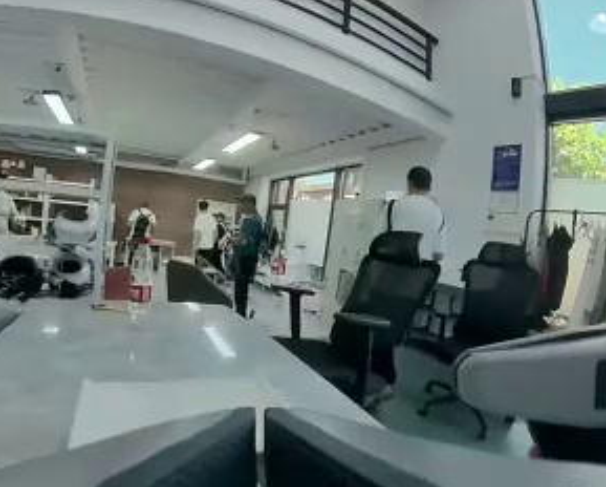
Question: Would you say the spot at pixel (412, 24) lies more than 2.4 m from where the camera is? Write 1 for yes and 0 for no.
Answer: 1

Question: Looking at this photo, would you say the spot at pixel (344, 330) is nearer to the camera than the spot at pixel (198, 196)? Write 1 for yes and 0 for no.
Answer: 1

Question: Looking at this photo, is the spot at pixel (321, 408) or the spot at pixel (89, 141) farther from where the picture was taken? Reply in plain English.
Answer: Of the pair the spot at pixel (321, 408) and the spot at pixel (89, 141), the one farther out is the spot at pixel (89, 141).

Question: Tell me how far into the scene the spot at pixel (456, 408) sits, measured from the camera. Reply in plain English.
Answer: By my estimate, the spot at pixel (456, 408) is 2.00 m from the camera.

